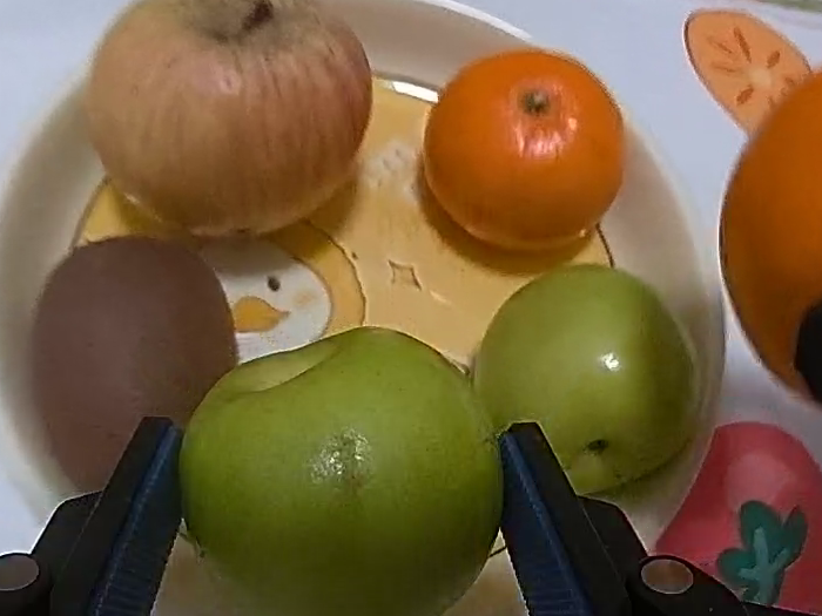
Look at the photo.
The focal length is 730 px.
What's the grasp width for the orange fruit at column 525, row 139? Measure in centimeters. Probably around 5.7 centimeters.
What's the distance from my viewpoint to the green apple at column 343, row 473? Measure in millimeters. About 95 millimeters.
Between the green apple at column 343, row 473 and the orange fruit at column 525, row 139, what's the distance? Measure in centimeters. Close to 11.7 centimeters.
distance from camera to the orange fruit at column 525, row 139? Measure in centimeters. That's 18.3 centimeters.
